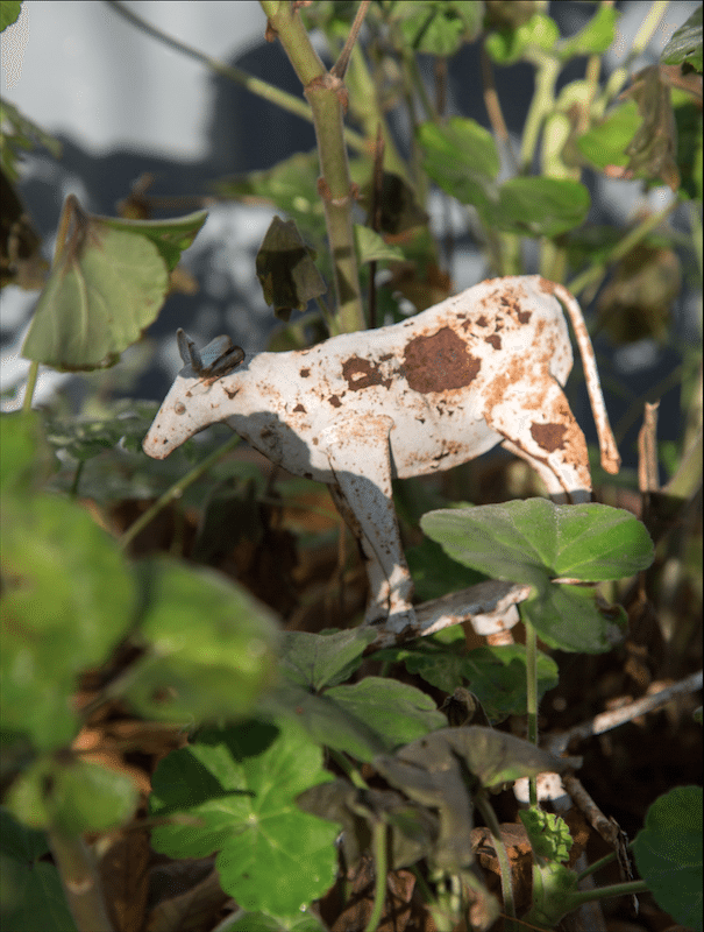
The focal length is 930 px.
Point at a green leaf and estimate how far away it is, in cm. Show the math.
Pixel: (542, 541)
Edge pixels: (424, 529), (652, 548)
Span in pixels = √((652 − 424)² + (548 − 529)²) = 229 px
True span ≈ 7.5 cm
Distance from the camera = focal length × true span / span in pixels = 930 × 7.5 / 229 = 30.5 cm
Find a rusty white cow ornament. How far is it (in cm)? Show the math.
Pixel: (405, 409)
Edge pixels: (143, 444), (597, 385)
Span in pixels = √((597 − 143)² + (444 − 385)²) = 458 px
True span ≈ 17.8 cm
Distance from the camera = focal length × true span / span in pixels = 930 × 17.8 / 458 = 36.1 cm
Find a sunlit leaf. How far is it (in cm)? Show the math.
Pixel: (250, 814)
Edge pixels: (194, 745), (315, 898)
Span in pixels = √((315 − 194)² + (898 − 745)²) = 195 px
True span ≈ 5.7 cm
Distance from the camera = focal length × true span / span in pixels = 930 × 5.7 / 195 = 27.2 cm
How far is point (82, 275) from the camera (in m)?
0.296
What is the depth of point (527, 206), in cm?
41.9
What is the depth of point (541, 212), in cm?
41.9
